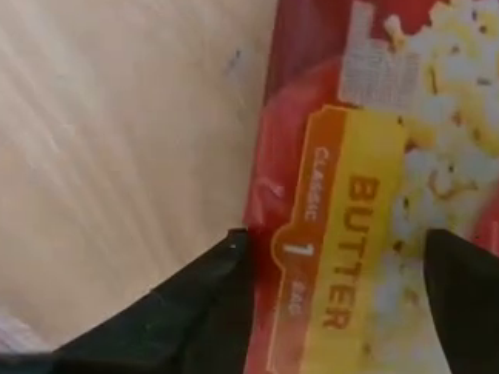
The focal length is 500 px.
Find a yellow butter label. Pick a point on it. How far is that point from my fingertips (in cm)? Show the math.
Where the fingertips would meet: at (347, 260), depth ≈ 11.0 cm
Yellow butter label: at (342, 253), depth ≈ 10.6 cm
Ahead = object depth - fingertip depth = 10.6 - 11.0 = -0.4 cm
Right of the fingertips ≈ -0.1 cm
Down from the fingertips ≈ -0.2 cm
Straight-line distance = √(ahead² + right² + down²) = √((-0.4)² + (-0.1)² + (-0.2)²) = 0.5 cm
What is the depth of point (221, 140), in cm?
11.8
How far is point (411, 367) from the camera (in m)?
0.11
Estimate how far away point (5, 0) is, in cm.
10.9
